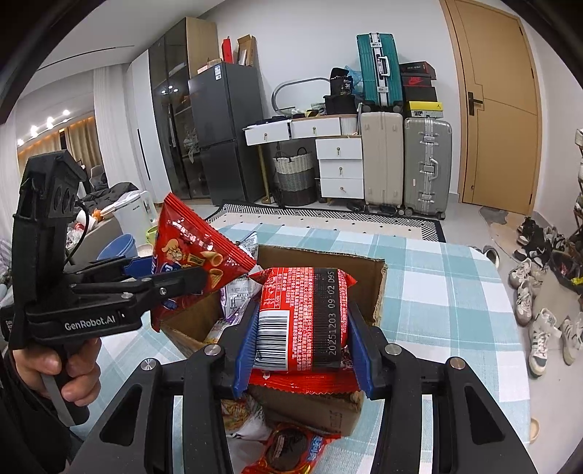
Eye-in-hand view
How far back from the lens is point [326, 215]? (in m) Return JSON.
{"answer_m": 1.87}
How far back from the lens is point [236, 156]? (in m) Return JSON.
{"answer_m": 2.02}
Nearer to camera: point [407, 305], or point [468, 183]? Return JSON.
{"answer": "point [407, 305]"}
